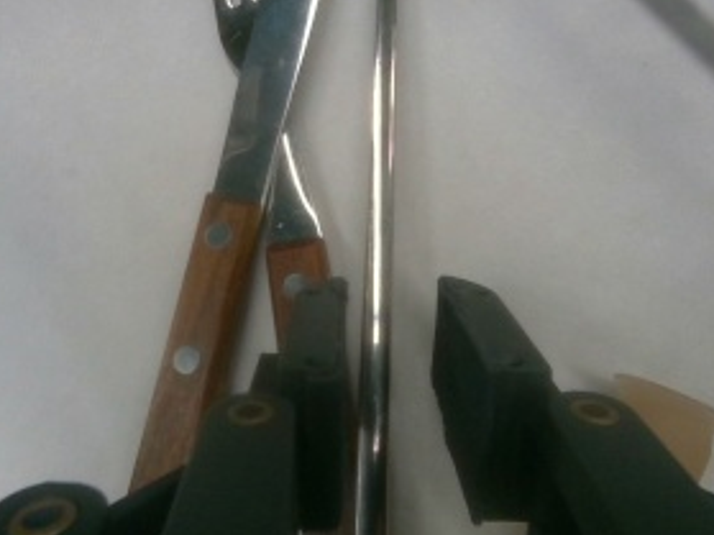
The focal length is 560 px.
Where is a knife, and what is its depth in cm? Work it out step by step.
Position in the image: (193, 372)
Endpoints: (199, 227), (256, 242)
Span in the image = √((256 - 199)² + (242 - 227)²) = 59 px
Real span ≈ 1.3 cm
Depth = focal length · real span / span in the image = 560 · 1.3 / 59 = 12.3 cm
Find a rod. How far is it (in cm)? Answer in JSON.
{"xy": [374, 367], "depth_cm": 11.8}
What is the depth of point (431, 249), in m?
0.125
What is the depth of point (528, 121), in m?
0.125
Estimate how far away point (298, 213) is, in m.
0.125
